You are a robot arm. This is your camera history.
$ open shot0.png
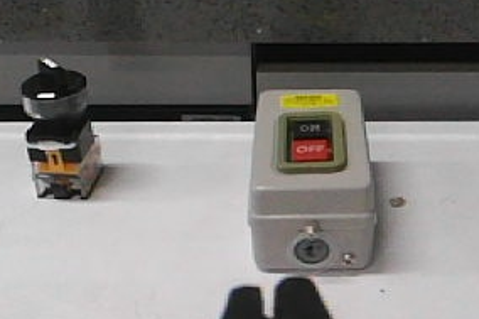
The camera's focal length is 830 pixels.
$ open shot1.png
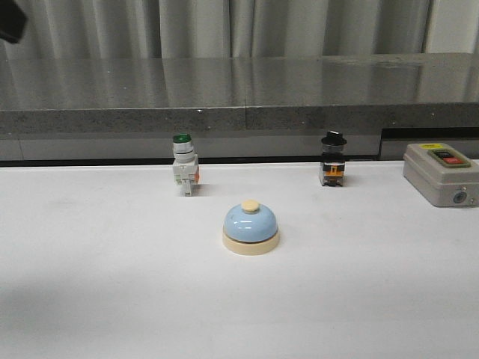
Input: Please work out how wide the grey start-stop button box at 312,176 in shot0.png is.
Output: 5.7 centimeters.
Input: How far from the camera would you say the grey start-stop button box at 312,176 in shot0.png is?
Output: 38.1 centimeters.
